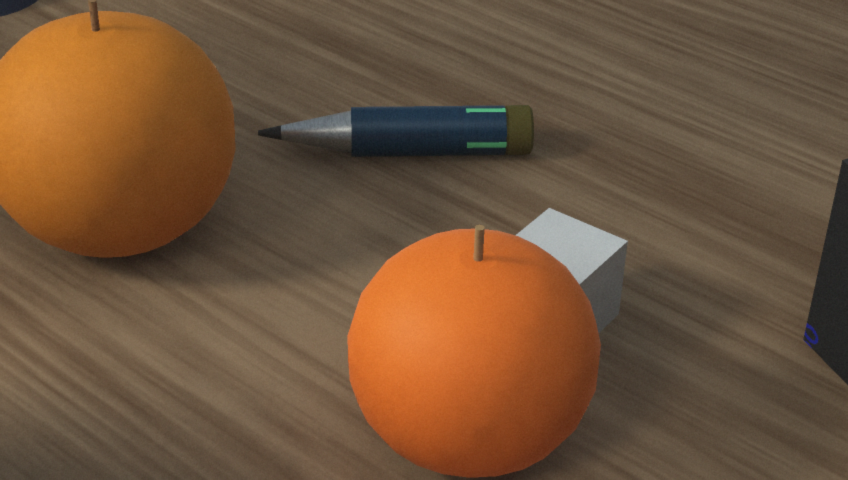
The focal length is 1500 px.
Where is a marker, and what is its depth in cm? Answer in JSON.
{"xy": [417, 131], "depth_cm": 54.1}
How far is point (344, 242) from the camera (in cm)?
50.9
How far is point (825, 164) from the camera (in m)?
0.56
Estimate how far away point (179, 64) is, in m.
0.47
